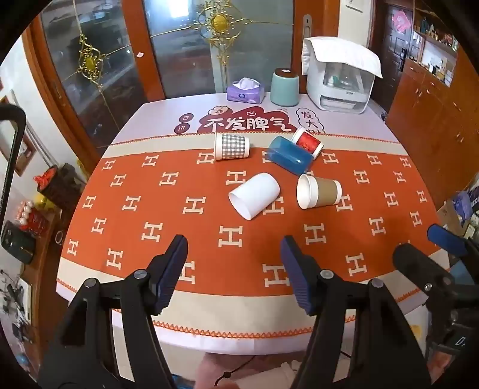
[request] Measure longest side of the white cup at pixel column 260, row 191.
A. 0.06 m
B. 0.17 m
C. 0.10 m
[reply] C. 0.10 m
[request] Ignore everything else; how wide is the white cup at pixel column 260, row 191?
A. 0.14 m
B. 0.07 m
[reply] B. 0.07 m
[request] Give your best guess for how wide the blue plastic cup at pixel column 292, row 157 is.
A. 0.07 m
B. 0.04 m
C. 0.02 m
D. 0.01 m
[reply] A. 0.07 m
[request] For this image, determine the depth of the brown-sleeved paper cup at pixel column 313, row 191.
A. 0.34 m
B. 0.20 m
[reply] A. 0.34 m
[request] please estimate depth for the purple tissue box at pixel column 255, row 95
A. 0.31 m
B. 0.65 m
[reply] B. 0.65 m
